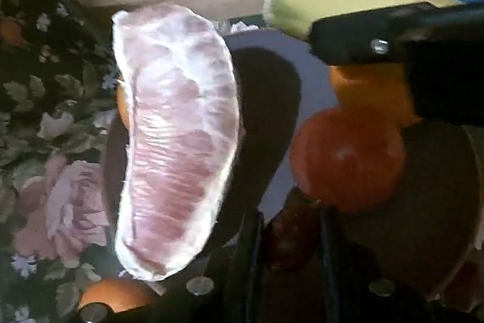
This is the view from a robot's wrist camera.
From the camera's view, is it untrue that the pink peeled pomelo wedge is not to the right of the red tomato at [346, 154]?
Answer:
no
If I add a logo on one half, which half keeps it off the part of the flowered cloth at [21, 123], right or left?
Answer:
right
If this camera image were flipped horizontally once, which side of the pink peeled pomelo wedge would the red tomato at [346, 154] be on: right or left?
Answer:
left
